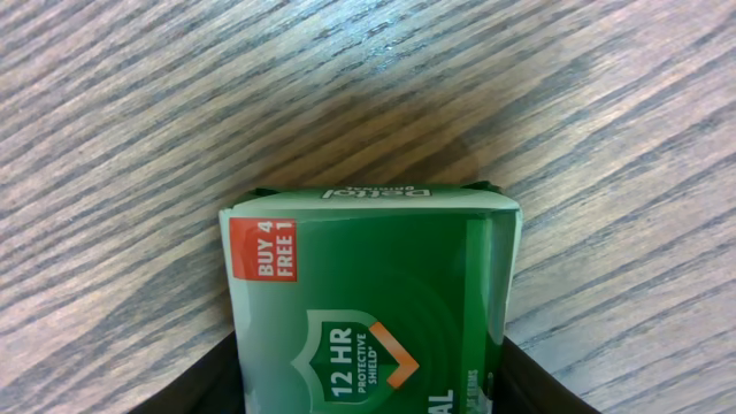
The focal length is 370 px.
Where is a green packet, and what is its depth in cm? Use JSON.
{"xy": [372, 266], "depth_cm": 6.4}
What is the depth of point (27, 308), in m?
0.101
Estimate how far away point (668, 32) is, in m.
0.083
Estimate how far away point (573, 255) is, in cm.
9.5
